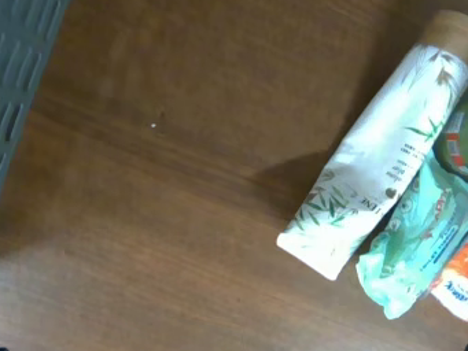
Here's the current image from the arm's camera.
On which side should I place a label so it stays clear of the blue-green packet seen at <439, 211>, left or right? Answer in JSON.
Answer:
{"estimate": "left"}
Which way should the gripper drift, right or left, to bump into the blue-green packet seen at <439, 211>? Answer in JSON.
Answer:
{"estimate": "right"}
